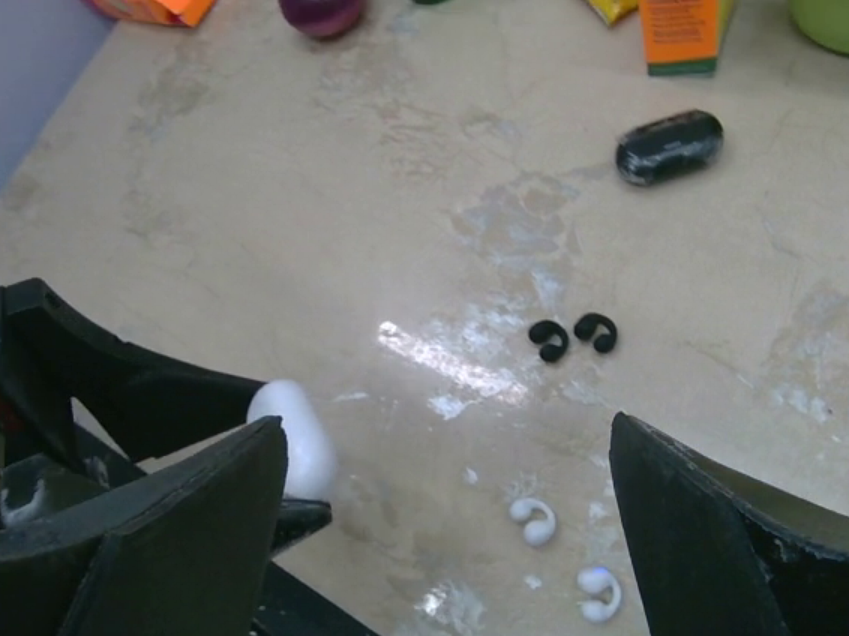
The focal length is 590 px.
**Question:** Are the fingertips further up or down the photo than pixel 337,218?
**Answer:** In the photo, the fingertips appear further down.

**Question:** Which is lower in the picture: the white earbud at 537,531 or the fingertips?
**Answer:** In the picture, the white earbud at 537,531 appears lower than the fingertips.

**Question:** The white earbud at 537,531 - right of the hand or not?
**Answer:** yes

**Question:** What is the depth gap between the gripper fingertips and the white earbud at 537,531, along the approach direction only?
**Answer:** Around 5.3 centimeters to go.

